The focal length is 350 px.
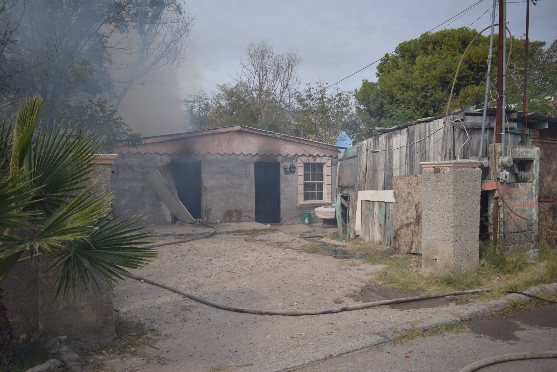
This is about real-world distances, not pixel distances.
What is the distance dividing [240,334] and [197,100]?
90.2 ft

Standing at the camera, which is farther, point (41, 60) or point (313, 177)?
point (313, 177)

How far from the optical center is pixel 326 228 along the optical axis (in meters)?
11.3

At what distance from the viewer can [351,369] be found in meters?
2.82

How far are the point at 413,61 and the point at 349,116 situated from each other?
6560 mm

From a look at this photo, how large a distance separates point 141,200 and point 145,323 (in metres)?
8.32

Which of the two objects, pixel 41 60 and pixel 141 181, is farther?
pixel 141 181

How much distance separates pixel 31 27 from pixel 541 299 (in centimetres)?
1382

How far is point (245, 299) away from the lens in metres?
4.77

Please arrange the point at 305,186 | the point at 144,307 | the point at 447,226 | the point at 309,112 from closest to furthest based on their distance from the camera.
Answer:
the point at 144,307 < the point at 447,226 < the point at 305,186 < the point at 309,112

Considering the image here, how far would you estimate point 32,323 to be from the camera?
10.3ft

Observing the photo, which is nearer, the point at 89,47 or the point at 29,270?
the point at 29,270

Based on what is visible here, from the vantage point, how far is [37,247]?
2406 millimetres

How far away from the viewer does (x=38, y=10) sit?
34.7 ft

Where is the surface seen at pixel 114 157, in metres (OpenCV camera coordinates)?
(-1.67, -0.30, 3.58)

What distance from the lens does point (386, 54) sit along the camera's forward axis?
11.9 meters

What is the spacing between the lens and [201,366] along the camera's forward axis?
9.69 ft

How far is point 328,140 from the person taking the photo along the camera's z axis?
71.9ft

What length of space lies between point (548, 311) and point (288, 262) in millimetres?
4166

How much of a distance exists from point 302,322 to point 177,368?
60.2 inches

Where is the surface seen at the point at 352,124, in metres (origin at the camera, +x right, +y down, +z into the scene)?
(5.11, -4.23, 24.23)

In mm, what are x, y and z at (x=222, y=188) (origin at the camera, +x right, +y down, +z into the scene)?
(-1977, 92, 12367)

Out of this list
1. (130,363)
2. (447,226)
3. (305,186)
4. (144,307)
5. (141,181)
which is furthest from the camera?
(305,186)
